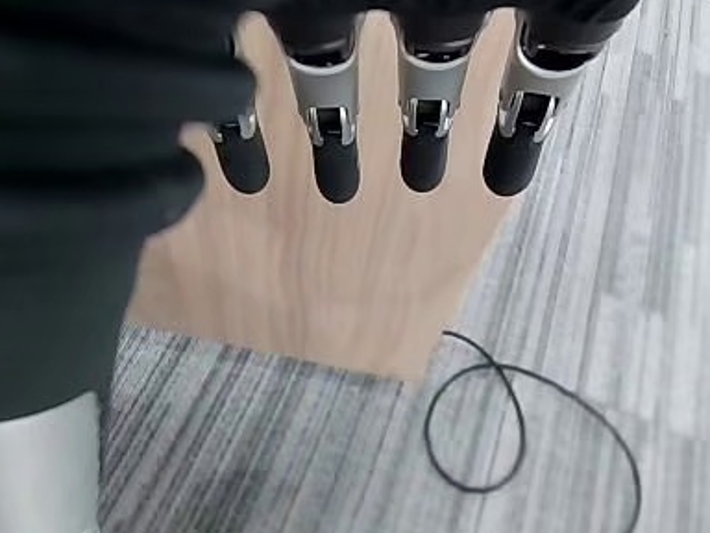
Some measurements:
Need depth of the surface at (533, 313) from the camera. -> 28.5 inches.
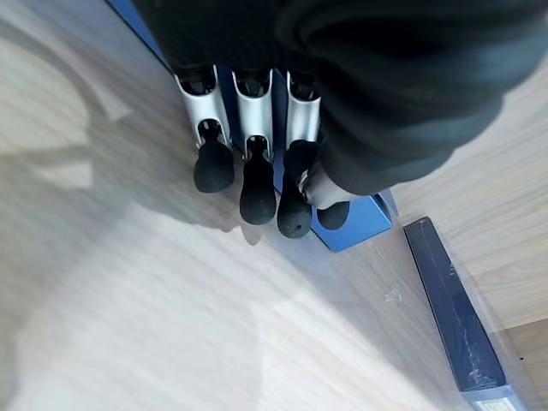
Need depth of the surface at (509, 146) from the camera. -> 13.1 inches.
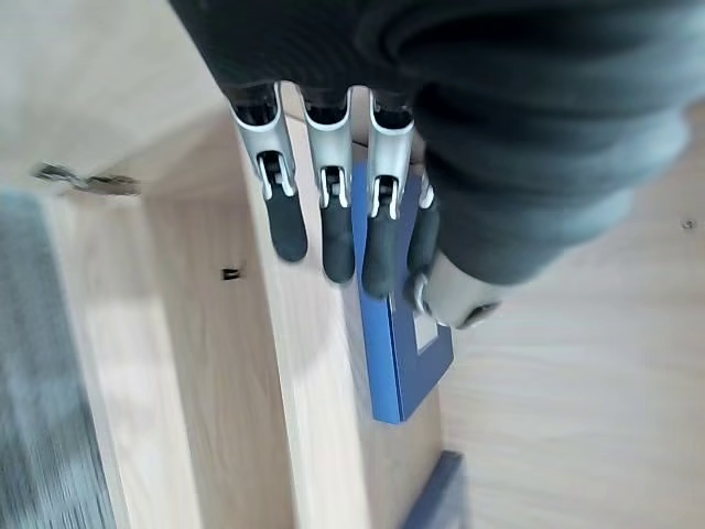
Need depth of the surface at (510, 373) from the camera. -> 21.5 inches.
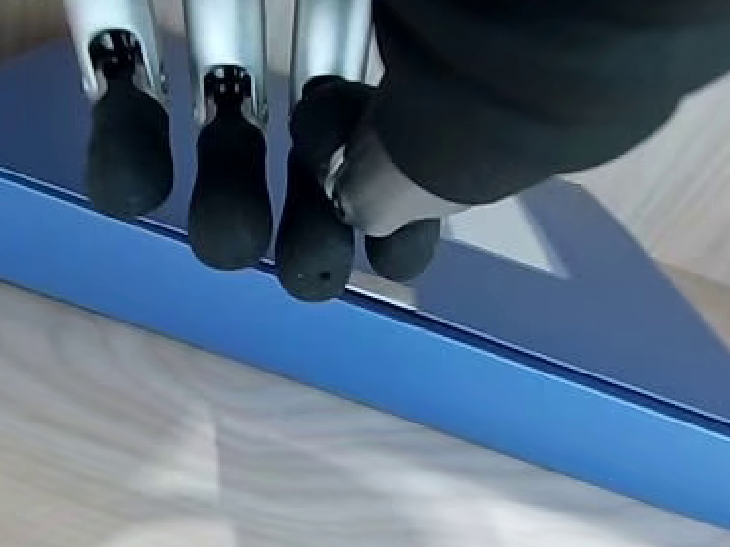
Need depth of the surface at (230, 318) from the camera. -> 7.3 inches.
